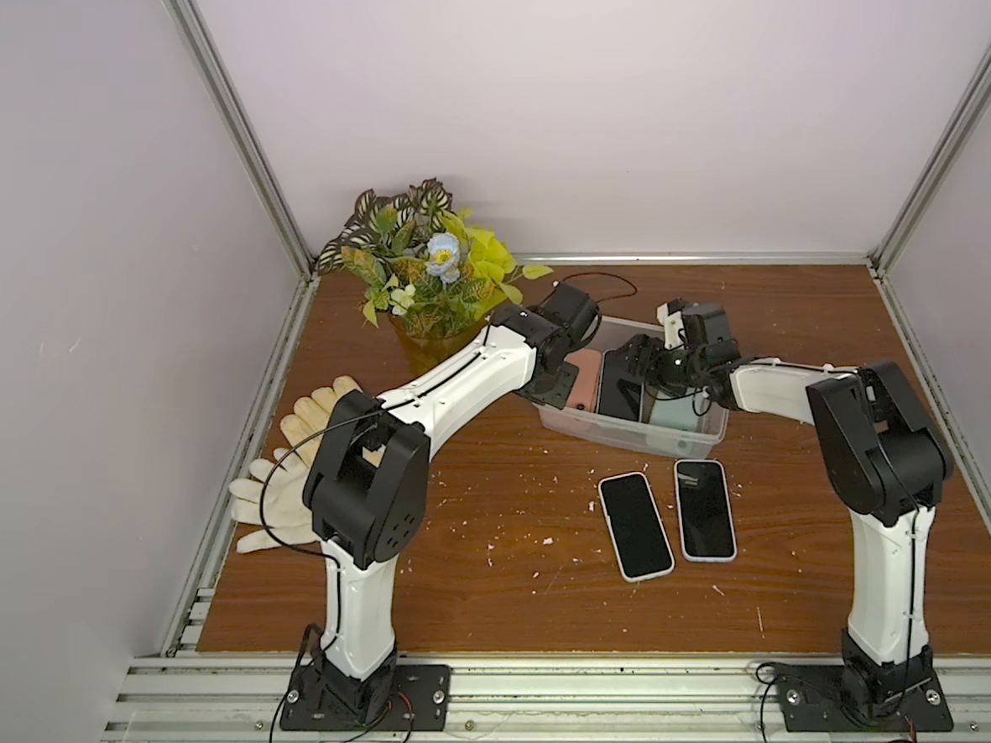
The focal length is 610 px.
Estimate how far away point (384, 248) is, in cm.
96.6
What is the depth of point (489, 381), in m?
0.598
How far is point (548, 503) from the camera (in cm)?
91.7
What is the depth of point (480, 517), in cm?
90.3
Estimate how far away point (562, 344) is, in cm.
69.9
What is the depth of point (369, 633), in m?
0.620
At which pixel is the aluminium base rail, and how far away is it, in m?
(685, 721), 0.741 m
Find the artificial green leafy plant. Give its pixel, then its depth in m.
(430, 269), 0.870 m
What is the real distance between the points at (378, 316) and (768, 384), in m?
0.530
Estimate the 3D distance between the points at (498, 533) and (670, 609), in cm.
26.1
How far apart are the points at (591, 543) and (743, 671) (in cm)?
25.0
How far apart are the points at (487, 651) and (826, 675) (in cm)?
42.8
